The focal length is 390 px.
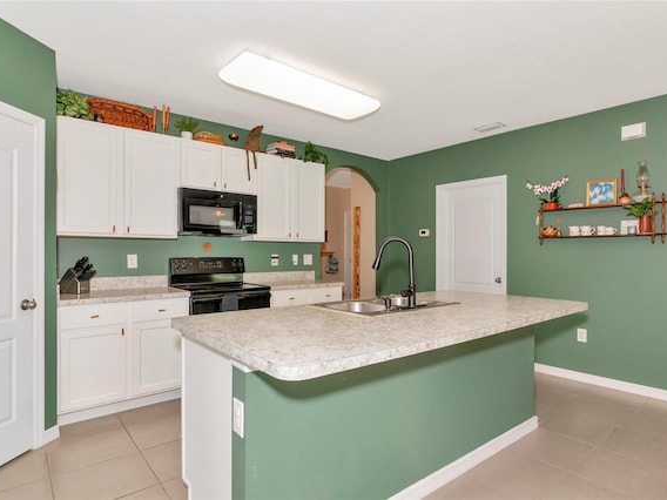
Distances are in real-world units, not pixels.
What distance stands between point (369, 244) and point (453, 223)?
1526mm

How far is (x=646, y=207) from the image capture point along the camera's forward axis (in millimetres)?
3126

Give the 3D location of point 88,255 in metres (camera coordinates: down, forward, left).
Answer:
(0.04, 3.29, 2.02)

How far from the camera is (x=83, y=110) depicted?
3018mm

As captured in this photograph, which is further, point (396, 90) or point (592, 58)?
point (396, 90)

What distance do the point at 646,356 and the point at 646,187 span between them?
1434 millimetres

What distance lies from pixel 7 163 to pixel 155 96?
138 cm

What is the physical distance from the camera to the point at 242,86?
2700 millimetres

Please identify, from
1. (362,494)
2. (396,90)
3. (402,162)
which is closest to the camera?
(362,494)

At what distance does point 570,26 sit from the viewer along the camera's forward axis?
7.28 ft

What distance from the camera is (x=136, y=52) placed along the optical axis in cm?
261

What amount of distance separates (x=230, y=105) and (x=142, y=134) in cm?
78

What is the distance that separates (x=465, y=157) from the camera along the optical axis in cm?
465

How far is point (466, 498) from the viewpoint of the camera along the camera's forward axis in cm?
191

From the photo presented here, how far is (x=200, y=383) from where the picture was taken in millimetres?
1739

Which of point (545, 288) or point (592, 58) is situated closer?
point (592, 58)

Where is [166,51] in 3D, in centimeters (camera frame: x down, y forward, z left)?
(-130, 258, 109)

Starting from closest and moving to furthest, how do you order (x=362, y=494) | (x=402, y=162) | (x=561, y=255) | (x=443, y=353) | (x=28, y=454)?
(x=362, y=494)
(x=443, y=353)
(x=28, y=454)
(x=561, y=255)
(x=402, y=162)

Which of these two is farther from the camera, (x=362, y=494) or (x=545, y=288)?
(x=545, y=288)

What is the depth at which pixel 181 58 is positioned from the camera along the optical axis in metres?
2.67

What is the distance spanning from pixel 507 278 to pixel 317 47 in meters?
3.11

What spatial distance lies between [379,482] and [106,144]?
303 centimetres

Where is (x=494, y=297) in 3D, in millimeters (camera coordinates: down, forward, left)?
(337, 2742, -1143)
